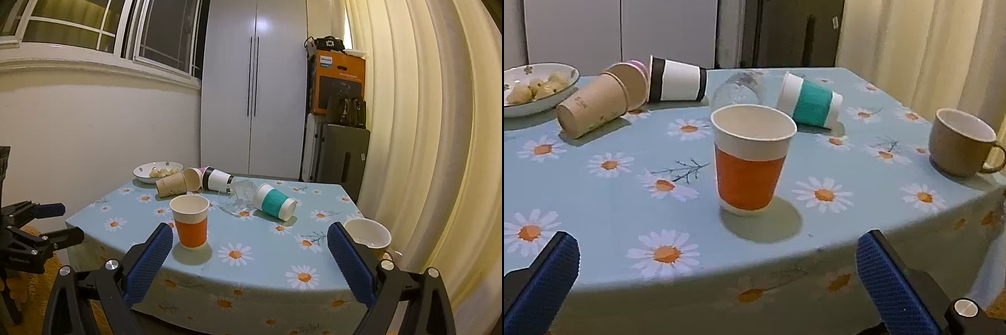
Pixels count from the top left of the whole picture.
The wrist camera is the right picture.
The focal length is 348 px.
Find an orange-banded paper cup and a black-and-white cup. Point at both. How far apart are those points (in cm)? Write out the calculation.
Orange-banded paper cup: at (752, 159), depth ≈ 29.4 cm
Black-and-white cup: at (676, 79), depth ≈ 53.1 cm
Difference across the image ≈ 14.4 cm
Depth difference = 53.1 - 29.4 = 23.7 cm
Total distance = √(difference across the image² + depth difference²) = √(14.4² + 23.7²) = 27.7 cm
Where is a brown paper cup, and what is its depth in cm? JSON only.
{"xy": [593, 111], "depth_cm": 43.4}
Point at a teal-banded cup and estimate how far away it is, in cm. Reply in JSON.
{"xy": [809, 100], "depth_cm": 48.2}
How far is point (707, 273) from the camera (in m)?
0.268
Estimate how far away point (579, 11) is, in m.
1.544
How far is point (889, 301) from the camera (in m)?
0.082
